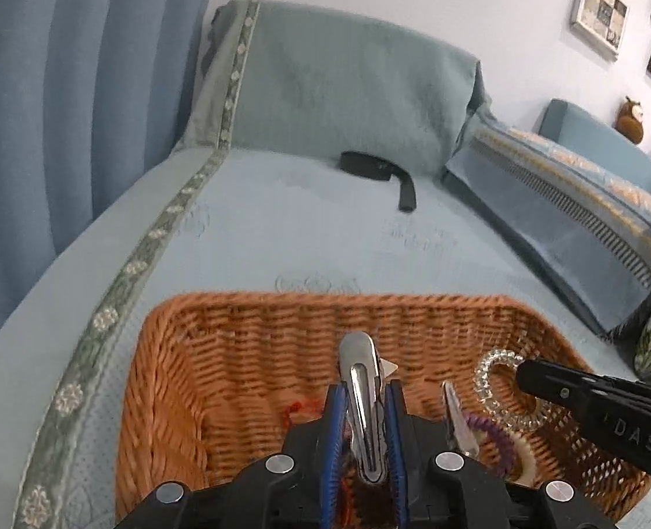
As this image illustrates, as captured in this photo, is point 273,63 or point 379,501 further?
point 273,63

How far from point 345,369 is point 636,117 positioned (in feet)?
5.880

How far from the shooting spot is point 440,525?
5.5 cm

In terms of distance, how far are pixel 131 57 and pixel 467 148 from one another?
87.3cm

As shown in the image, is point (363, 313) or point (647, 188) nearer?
point (363, 313)

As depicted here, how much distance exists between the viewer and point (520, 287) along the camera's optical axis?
46.8cm

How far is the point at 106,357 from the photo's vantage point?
0.229 meters

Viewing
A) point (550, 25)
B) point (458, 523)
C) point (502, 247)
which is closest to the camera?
point (458, 523)

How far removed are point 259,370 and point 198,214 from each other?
32.3 centimetres

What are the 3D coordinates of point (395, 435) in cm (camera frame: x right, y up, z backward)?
(1.8, -4.5, -8.6)

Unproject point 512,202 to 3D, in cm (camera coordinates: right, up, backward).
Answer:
(40.5, 14.6, -70.3)

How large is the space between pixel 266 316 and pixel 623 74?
5.893 feet

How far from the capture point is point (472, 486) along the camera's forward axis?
59 millimetres

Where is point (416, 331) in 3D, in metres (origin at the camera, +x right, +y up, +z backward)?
(0.063, -0.046, -0.241)

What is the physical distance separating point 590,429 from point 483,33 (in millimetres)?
1317

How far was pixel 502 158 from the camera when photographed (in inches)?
31.07

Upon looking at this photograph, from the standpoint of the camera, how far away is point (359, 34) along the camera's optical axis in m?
0.856

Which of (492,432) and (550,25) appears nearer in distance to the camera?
(492,432)

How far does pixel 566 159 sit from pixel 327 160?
59.4 cm

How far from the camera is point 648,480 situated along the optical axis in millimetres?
116

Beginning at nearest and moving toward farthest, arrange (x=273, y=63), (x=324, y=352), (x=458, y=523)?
(x=458, y=523) < (x=324, y=352) < (x=273, y=63)

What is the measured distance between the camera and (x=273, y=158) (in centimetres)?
85.7

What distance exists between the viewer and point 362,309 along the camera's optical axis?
22.9 centimetres
